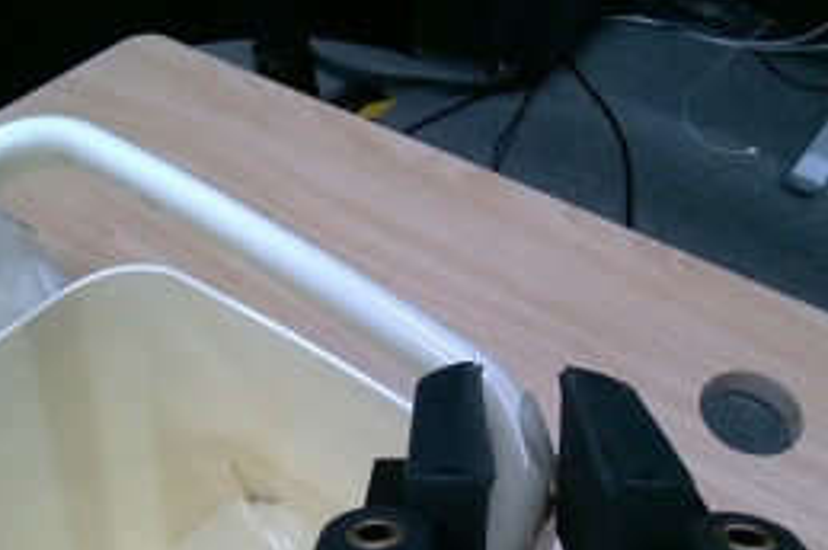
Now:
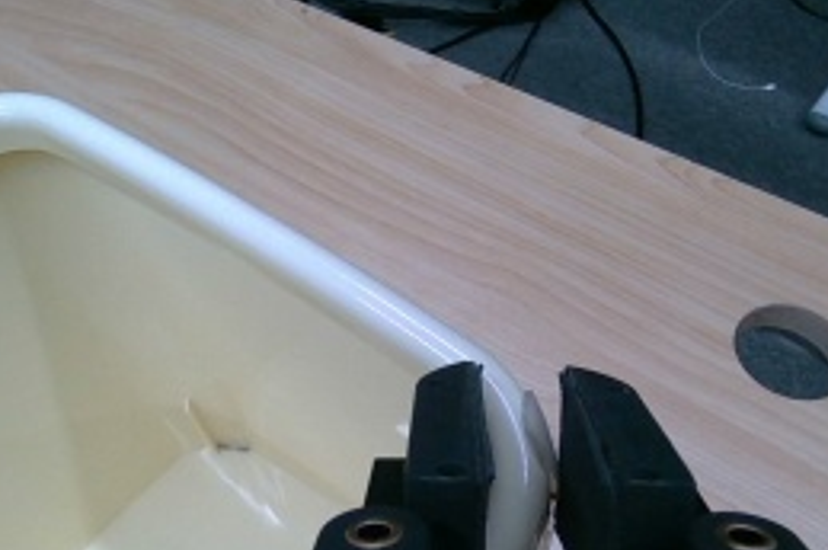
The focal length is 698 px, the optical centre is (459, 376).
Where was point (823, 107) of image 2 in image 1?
[801, 169]
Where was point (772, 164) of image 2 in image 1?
[755, 223]
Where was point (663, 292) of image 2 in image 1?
[637, 361]
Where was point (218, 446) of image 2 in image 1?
[251, 498]
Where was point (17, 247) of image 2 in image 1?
[110, 342]
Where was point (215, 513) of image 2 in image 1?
out of view
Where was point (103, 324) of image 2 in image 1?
[169, 399]
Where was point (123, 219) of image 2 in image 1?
[197, 321]
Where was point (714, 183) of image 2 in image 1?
[682, 263]
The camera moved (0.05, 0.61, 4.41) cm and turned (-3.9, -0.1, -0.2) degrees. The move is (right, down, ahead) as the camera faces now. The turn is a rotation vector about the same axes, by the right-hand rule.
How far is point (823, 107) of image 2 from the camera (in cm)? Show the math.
Match in image 1: (801, 169)
Lens distortion: small
Without the rotation = (801, 169) rotated by (3.9, 0.1, 0.2) degrees = (811, 117)
Shift in x = 811 - 823 = -12 px
Pixels from centre = 811 - 459 = 352 px
Depth = (focal length * move right - pixels from centre * move ahead) / shift = (698 * 0.05 - 352 * 4.41) / (-12) = (34.9 - 1552.32) / (-12) = -1517.42 / (-12) = 126.5 cm
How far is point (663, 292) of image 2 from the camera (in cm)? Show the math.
Match in image 1: (637, 361)
Lens distortion: small
Without the rotation = (637, 361) rotated by (3.9, 0.1, 0.2) degrees = (639, 314)
Shift in x = 639 - 663 = -24 px
Pixels from centre = 639 - 459 = 180 px
Depth = (focal length * move right - pixels from centre * move ahead) / shift = (698 * 0.05 - 180 * 4.41) / (-24) = (34.9 - 793.8) / (-24) = -758.9 / (-24) = 31.6 cm
